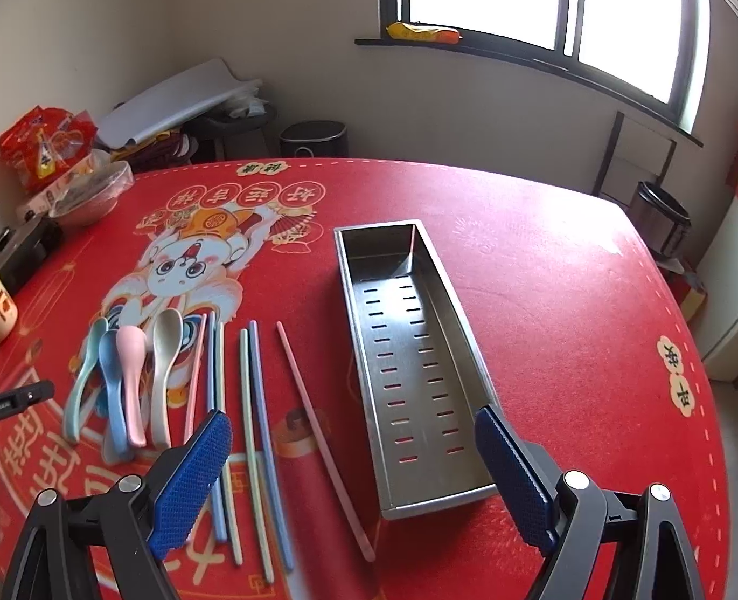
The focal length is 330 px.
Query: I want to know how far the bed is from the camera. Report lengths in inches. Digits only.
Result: not in frame
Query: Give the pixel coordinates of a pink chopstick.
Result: (320, 439)
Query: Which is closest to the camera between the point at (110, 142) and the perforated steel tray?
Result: perforated steel tray
